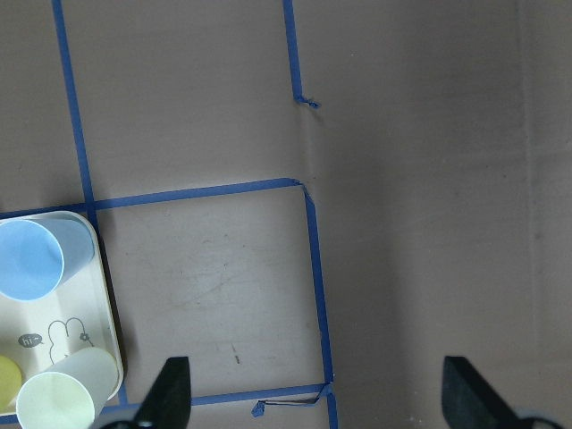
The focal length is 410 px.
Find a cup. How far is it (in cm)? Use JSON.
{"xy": [42, 250], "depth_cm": 44.8}
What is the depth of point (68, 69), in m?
0.437
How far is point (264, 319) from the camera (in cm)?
46.7
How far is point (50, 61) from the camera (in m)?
0.436
